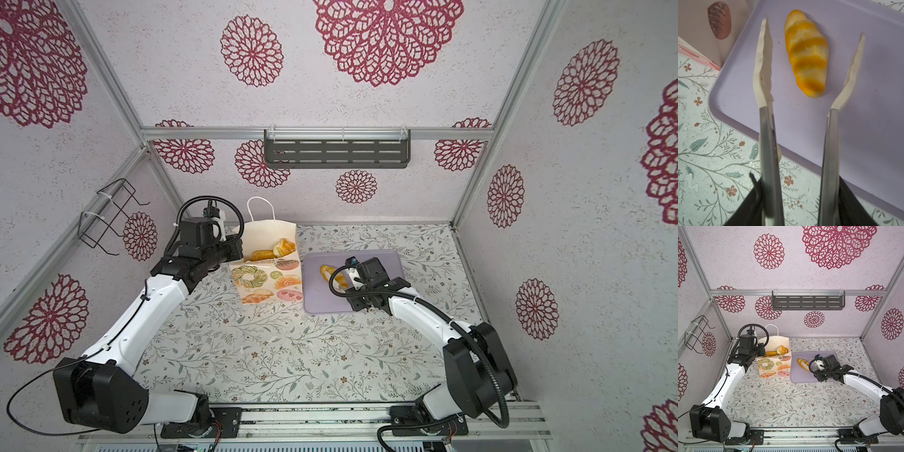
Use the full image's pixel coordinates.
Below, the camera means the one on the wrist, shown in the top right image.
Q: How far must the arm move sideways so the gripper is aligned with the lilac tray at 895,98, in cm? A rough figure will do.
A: 15 centimetres to the right
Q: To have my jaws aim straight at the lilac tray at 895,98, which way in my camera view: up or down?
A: up
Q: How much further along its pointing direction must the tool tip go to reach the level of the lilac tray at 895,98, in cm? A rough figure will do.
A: 12 centimetres
